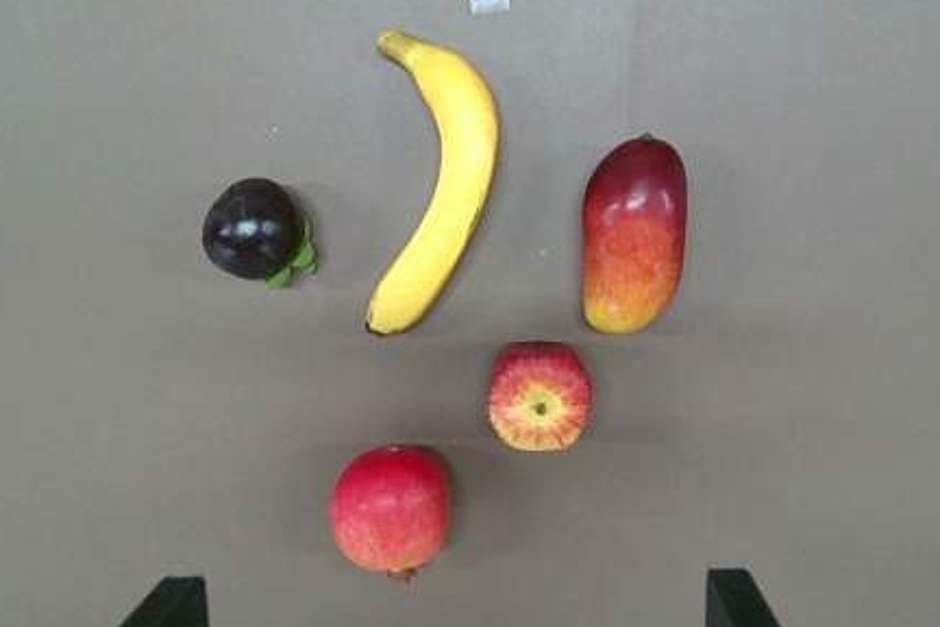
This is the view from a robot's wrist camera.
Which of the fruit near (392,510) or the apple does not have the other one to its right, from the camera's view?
the apple

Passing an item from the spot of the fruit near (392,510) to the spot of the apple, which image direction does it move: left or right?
right

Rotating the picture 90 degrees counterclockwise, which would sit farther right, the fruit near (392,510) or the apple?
the fruit

